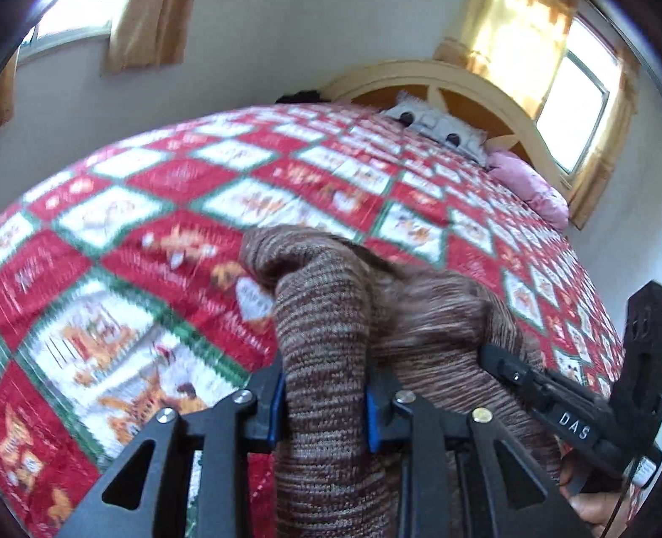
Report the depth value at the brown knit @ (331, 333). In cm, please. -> Depth: 8.9 centimetres.
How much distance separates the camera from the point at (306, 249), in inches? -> Roughly 4.5 inches from the viewpoint.
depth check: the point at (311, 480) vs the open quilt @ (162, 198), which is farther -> The open quilt @ (162, 198), it's more distant.
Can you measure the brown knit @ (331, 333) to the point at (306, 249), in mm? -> Roughly 41 millimetres.
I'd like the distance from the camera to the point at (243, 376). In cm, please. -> Maybe 11.4 centimetres.
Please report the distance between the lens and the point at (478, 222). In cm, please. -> It's roughly 38.5 centimetres from the lens.
